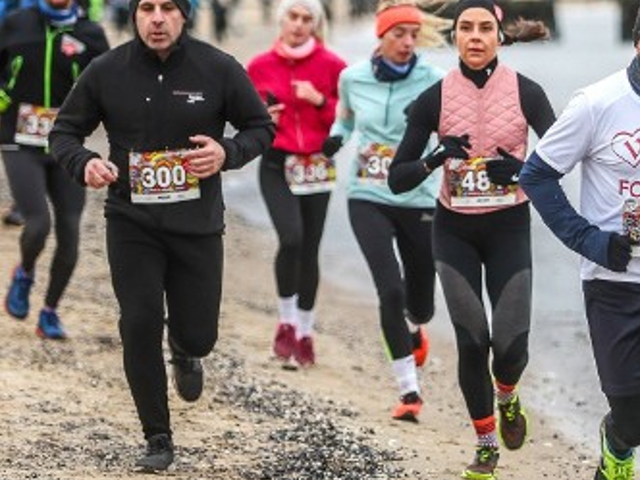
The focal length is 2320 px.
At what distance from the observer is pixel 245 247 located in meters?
18.4

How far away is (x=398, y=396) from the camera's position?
11548 mm

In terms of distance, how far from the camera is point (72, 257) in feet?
39.3

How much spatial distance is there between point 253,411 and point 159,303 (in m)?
1.70

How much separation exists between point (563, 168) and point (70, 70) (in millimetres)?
4726

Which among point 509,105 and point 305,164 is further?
point 305,164

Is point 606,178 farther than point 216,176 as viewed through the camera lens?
No

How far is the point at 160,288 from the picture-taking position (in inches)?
347

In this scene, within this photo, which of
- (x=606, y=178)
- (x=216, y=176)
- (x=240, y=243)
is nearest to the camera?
(x=606, y=178)

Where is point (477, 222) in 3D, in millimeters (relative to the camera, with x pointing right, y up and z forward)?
(621, 69, 9174)

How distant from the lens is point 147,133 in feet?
28.3

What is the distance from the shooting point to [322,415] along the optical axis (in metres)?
10.5

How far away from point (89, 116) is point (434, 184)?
2.17 metres

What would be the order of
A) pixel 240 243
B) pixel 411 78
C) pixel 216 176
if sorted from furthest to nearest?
pixel 240 243 → pixel 411 78 → pixel 216 176

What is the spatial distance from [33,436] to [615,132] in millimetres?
3039

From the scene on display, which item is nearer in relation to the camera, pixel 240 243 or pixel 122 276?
pixel 122 276

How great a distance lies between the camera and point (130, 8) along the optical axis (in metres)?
8.65

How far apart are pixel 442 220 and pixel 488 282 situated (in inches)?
12.2

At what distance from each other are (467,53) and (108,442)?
2.12 metres

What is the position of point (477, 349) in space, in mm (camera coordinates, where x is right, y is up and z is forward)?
(628, -439, 9277)

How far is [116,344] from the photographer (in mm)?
11952

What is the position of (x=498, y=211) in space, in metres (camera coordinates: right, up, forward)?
(0.70, 0.11, 9.15)

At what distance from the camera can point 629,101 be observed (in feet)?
24.3
